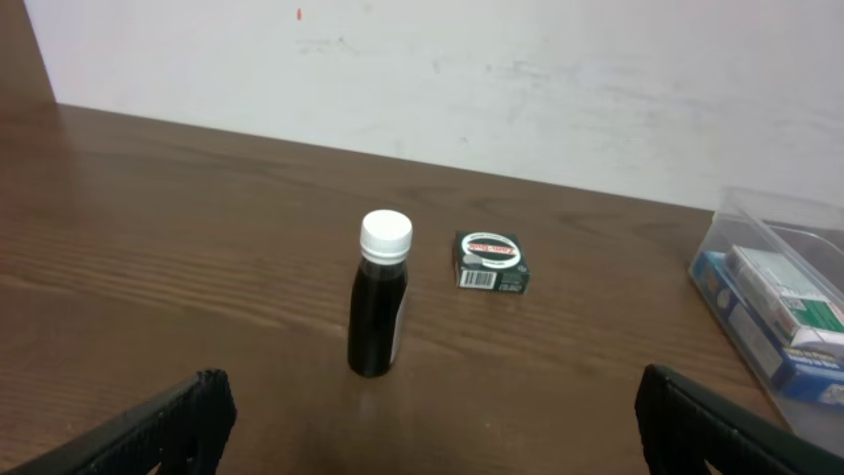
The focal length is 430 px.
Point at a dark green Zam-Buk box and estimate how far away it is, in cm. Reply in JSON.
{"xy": [491, 265], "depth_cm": 38.1}
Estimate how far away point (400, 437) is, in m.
0.260
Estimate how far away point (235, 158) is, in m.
0.547
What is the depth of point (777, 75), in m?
0.522
